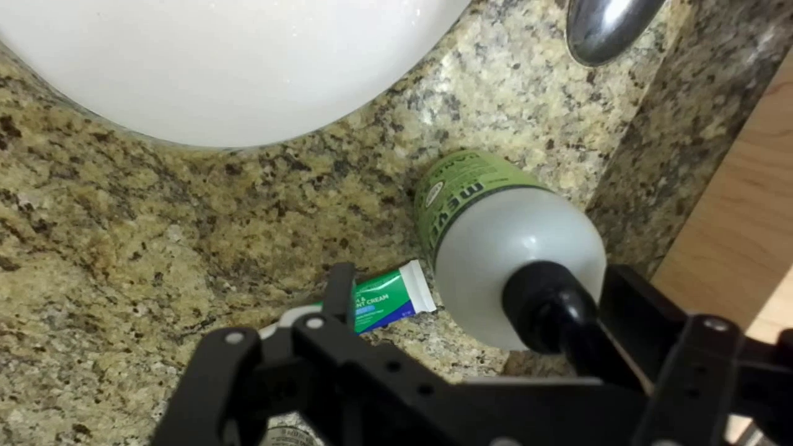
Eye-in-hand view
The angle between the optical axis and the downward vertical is 19 deg.
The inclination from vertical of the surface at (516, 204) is 20 deg.
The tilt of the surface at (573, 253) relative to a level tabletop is 32 deg.
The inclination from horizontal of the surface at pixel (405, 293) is 14 deg.
